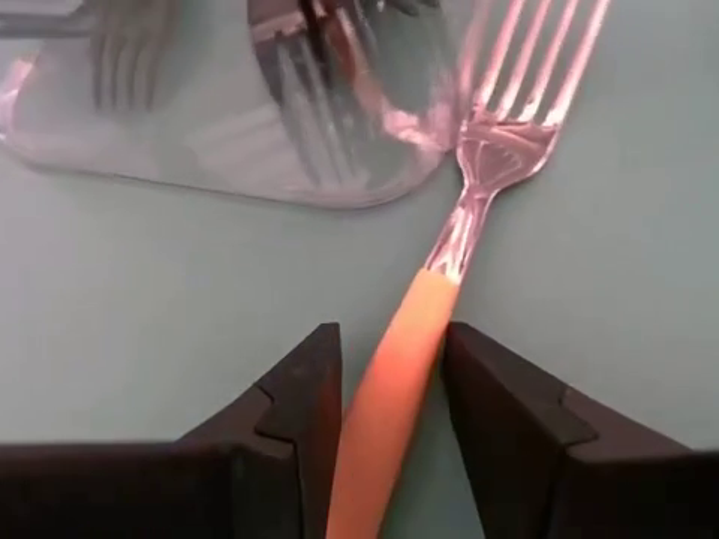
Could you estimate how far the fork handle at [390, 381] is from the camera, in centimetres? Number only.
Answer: 9.9
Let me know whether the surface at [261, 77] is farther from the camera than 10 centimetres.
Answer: Yes.
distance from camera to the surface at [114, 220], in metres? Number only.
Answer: 0.138
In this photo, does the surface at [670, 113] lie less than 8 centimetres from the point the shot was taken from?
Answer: No.
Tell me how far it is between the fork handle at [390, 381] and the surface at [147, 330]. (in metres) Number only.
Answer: 0.066
